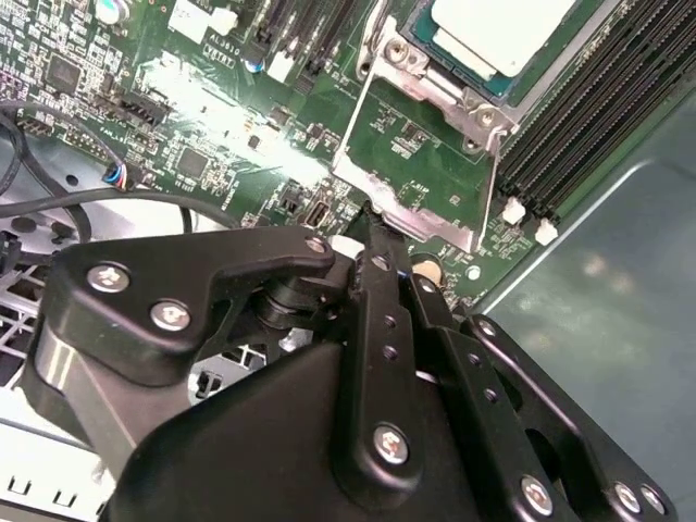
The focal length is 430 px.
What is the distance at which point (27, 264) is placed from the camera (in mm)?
203

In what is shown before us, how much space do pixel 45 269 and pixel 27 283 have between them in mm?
13

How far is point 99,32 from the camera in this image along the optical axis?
0.536 feet

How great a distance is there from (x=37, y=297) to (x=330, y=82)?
16.5cm

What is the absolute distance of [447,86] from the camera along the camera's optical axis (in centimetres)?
17.0

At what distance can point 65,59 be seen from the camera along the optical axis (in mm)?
168

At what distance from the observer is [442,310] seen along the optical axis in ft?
0.394

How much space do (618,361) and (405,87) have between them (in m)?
0.191

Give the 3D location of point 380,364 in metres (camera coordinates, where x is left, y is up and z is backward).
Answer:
(-0.006, -0.019, -0.078)

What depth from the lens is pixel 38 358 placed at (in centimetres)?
7.2

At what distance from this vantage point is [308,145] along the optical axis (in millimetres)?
188

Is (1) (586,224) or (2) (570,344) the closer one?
(1) (586,224)

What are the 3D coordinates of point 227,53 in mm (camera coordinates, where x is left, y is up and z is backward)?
(46, 80, -168)

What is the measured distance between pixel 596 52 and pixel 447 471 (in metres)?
0.172

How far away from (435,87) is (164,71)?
108mm

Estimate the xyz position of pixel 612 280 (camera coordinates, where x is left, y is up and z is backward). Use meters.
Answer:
(-0.123, -0.010, -0.197)

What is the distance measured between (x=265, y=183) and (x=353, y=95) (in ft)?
0.183

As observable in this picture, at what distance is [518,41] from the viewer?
15.9 cm

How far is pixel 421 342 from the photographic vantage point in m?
0.107

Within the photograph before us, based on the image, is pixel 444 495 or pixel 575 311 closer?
pixel 444 495

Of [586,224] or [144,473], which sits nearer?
[144,473]

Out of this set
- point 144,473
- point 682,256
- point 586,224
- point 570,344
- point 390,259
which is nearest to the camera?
point 144,473

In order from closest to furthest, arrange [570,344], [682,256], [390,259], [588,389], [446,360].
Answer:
[446,360] < [390,259] < [682,256] < [570,344] < [588,389]
